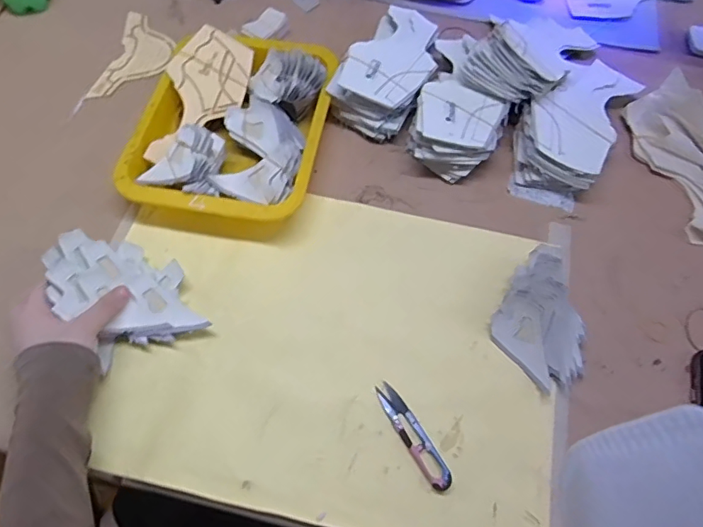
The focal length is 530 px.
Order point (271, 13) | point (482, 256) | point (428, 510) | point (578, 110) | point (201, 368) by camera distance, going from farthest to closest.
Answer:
point (271, 13), point (578, 110), point (482, 256), point (201, 368), point (428, 510)

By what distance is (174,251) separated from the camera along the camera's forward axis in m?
0.544

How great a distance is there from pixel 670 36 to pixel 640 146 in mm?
223

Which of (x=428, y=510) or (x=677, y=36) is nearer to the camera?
(x=428, y=510)

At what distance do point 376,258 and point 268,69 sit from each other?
0.245 m

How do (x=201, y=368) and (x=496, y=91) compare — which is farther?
(x=496, y=91)

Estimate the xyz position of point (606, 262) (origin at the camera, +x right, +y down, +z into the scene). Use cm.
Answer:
(26.3, -0.1, 54.6)

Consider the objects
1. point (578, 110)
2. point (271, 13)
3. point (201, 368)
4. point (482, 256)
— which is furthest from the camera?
point (271, 13)

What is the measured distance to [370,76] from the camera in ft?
1.977

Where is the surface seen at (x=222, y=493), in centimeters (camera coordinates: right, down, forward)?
(-10.4, 18.5, 42.7)

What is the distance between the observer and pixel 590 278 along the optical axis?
535 mm

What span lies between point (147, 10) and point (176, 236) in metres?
0.384

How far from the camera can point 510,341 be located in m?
0.493

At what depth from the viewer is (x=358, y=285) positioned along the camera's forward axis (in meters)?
0.523

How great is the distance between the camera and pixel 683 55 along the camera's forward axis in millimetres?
714

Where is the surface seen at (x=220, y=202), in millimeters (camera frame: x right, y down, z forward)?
(-129, -61, 525)

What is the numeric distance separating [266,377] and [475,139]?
32.7 centimetres

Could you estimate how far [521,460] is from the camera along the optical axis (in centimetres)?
44.9

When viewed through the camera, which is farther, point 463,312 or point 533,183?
point 533,183

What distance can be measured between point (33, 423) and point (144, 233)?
225 millimetres

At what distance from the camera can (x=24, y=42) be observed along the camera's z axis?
0.686 m

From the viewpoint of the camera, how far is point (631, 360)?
497mm

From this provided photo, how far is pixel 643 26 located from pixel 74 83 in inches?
30.62
